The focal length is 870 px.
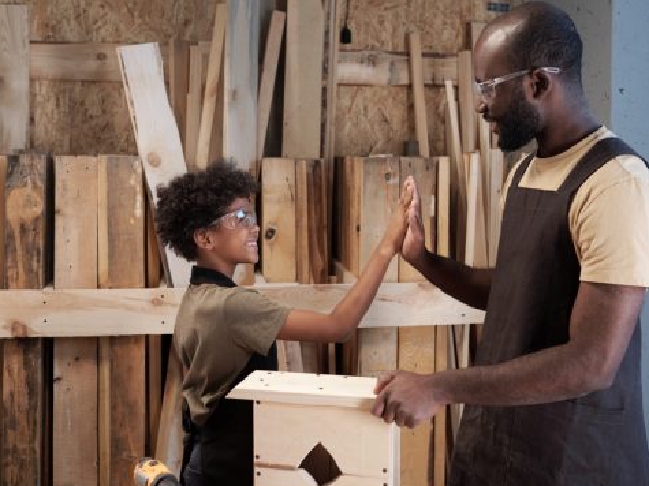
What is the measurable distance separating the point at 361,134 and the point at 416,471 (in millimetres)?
1445

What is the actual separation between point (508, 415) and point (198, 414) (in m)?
0.89

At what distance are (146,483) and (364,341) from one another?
1.68m

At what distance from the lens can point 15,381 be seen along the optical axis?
323cm

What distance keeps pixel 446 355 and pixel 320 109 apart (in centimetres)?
113

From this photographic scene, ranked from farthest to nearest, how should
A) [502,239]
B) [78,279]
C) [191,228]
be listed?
[78,279] > [191,228] > [502,239]

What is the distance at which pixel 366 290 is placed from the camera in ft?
8.44

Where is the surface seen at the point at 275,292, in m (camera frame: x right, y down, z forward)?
(-0.18, 0.19, 3.26)

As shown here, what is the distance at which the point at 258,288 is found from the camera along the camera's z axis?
3245 mm

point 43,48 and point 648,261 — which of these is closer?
point 648,261

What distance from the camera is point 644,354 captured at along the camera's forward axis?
3.33m

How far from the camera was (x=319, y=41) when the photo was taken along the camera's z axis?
11.7 ft

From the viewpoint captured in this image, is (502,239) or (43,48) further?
(43,48)

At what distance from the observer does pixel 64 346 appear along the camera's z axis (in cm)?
326

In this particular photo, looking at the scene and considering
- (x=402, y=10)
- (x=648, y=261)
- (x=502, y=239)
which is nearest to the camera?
(x=648, y=261)

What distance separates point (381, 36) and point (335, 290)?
120 centimetres

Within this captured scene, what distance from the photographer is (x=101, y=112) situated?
11.9 ft

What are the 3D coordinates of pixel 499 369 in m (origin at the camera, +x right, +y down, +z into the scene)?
(0.35, 0.25, 1.72)

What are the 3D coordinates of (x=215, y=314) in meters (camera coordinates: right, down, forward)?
(-0.30, 0.20, 2.39)

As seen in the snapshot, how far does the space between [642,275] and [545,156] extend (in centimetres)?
43

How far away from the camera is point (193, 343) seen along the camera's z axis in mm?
2458

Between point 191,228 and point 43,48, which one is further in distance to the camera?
point 43,48

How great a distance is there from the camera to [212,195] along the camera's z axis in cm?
263
